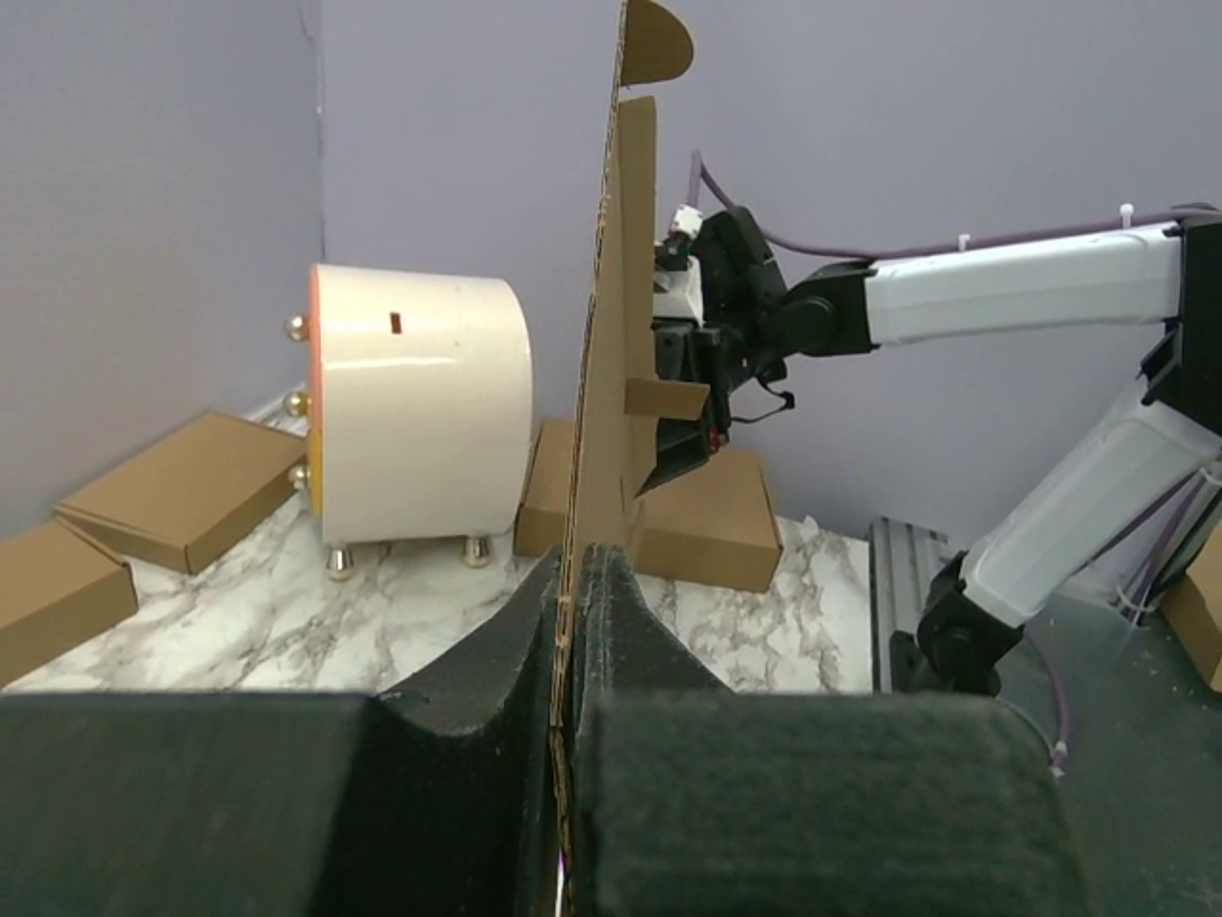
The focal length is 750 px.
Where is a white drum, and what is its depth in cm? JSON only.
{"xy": [417, 402], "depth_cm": 58.0}
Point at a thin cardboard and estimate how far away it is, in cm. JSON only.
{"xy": [1190, 625], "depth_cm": 79.6}
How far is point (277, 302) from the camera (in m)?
0.876
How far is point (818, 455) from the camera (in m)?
0.905
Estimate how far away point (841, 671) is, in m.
0.693
